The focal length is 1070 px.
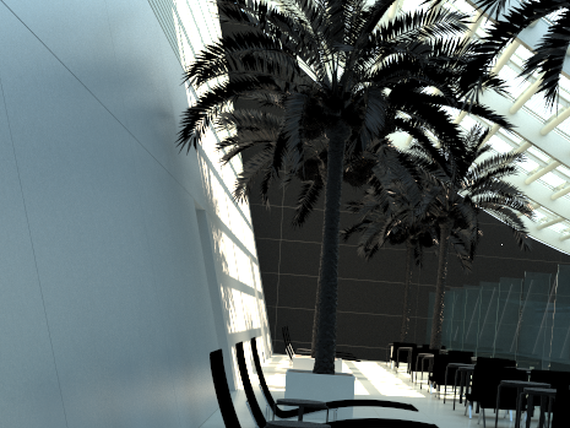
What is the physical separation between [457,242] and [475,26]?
13680 millimetres

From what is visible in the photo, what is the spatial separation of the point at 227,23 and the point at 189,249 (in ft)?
87.3

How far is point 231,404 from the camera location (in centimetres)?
817

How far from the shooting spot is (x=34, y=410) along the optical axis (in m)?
5.90

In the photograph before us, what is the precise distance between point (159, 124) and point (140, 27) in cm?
119

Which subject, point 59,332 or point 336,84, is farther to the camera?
point 336,84

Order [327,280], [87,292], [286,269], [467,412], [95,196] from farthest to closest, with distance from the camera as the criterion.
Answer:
[286,269] → [467,412] → [327,280] → [95,196] → [87,292]

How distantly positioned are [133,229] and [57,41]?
2465 mm

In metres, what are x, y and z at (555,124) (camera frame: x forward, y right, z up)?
(26.62, 6.57, 2.16)

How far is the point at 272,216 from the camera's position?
40.8 m

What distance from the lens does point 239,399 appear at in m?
17.9

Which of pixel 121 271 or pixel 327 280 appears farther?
pixel 327 280

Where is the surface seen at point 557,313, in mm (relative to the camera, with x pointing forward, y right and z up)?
(18065, 4628, -1623)

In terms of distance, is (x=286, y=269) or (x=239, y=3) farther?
(x=286, y=269)

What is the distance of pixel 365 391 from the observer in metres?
22.0

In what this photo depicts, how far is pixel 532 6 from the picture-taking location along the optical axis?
36.8 feet

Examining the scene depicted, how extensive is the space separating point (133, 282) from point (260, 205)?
30740 millimetres

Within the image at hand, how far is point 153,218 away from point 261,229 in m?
28.3

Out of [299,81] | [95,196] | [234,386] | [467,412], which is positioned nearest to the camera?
[95,196]

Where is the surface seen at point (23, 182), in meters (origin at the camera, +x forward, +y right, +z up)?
(6.77, -1.54, 0.16)

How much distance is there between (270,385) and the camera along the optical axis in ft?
71.8

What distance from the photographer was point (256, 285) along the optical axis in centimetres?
3585

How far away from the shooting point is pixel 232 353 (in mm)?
20387
